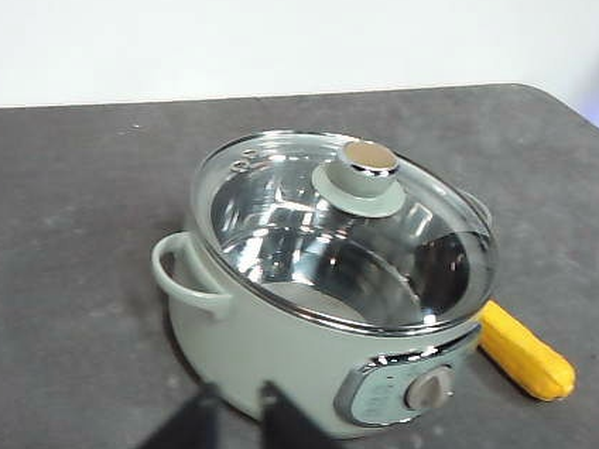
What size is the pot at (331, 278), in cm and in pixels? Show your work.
Actual size ≈ 21.7 cm
Opposite edges: (189, 211), (462, 360)
Size in the image = sqrt((462 - 189)^2 + (360 - 211)^2) = 311 px
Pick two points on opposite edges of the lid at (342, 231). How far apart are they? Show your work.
Actual size ≈ 23.6 cm
Opposite edges: (192, 198), (494, 266)
Size in the image = sqrt((494 - 192)^2 + (266 - 198)^2) = 310 px
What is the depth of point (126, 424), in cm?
48.2
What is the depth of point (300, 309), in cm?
40.7
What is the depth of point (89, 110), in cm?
80.1
